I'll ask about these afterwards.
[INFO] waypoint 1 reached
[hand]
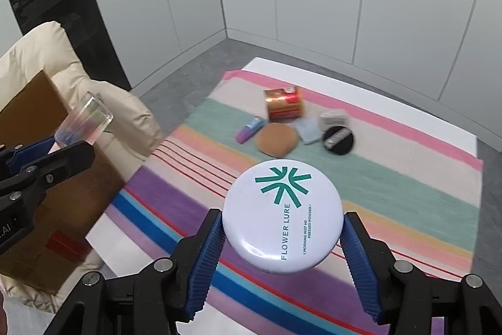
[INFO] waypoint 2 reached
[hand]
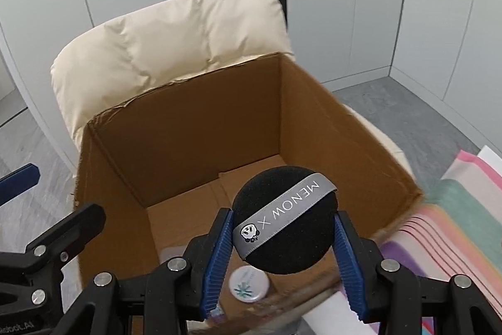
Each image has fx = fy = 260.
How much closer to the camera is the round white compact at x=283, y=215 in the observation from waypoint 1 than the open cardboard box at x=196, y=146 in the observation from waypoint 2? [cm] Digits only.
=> 28.6
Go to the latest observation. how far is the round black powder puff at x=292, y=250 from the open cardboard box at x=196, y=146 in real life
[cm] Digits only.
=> 31.5
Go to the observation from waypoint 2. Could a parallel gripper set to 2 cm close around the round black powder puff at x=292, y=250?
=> nope
